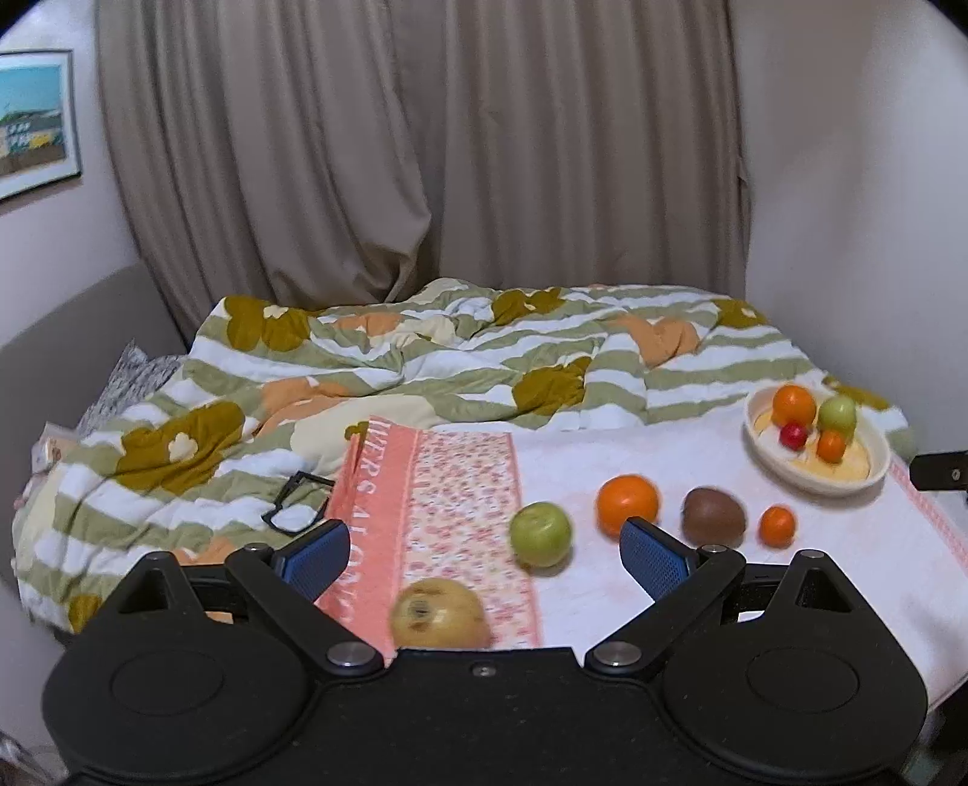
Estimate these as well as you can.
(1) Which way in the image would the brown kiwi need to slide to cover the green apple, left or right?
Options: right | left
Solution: left
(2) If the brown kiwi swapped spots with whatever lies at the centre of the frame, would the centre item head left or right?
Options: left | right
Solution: right
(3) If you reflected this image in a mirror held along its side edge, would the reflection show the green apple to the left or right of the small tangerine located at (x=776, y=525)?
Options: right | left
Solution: right
